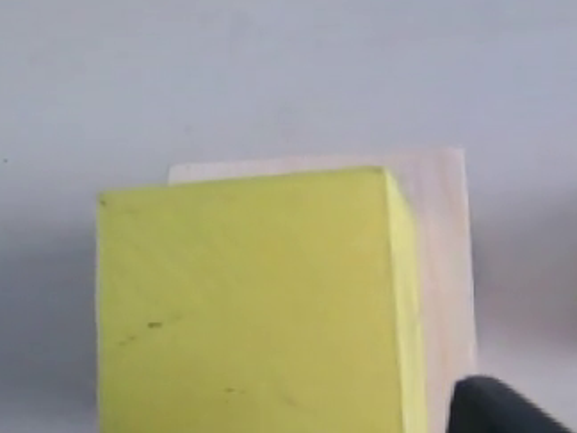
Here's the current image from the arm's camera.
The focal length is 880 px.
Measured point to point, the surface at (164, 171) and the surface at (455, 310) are 14.2 cm apart.
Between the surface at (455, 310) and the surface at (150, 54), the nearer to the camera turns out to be the surface at (455, 310).
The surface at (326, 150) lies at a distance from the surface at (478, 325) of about 7.8 cm.
